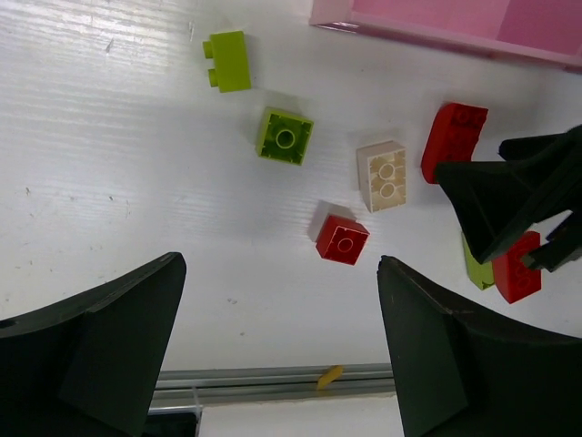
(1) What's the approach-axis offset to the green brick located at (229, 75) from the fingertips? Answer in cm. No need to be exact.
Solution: 12
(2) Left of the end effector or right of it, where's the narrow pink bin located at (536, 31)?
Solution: right
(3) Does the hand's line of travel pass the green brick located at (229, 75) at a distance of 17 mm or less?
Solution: No
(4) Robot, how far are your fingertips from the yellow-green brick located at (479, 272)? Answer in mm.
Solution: 272
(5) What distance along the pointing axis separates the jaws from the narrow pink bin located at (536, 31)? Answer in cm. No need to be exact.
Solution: 20
